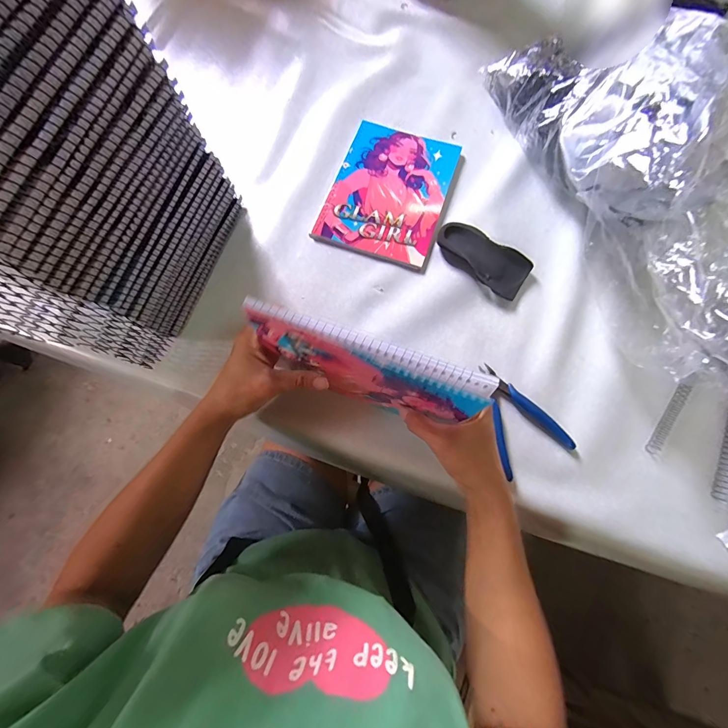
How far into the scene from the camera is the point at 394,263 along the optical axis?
44.3 cm

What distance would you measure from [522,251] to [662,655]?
1.300 metres

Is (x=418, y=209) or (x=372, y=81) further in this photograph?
(x=372, y=81)

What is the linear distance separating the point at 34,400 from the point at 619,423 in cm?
152.2

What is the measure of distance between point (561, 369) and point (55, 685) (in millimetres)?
478

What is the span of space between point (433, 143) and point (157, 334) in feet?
1.413

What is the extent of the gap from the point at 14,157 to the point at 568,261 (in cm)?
51.8

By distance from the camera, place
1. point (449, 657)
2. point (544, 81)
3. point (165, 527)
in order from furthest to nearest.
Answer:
point (544, 81) > point (449, 657) > point (165, 527)

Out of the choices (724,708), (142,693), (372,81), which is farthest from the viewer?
(724,708)

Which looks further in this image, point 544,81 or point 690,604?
point 690,604

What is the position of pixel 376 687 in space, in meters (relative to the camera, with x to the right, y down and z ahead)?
(0.007, 0.193, 0.210)

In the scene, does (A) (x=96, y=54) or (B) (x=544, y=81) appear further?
(B) (x=544, y=81)

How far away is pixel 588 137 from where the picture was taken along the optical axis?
14.30 inches

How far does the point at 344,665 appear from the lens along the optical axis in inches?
8.81

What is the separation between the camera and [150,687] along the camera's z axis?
0.619 ft

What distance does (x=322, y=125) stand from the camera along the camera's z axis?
0.499 m

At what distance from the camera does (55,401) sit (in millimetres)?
1137

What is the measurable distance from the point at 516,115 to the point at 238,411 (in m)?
0.519

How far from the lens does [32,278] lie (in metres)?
0.234

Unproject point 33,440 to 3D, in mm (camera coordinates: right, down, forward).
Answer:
(-1049, 244, 1121)

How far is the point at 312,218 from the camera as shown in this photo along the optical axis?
45.6 cm

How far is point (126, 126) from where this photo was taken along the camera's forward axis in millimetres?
263

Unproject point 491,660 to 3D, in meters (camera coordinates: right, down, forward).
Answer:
(0.103, 0.240, 0.286)
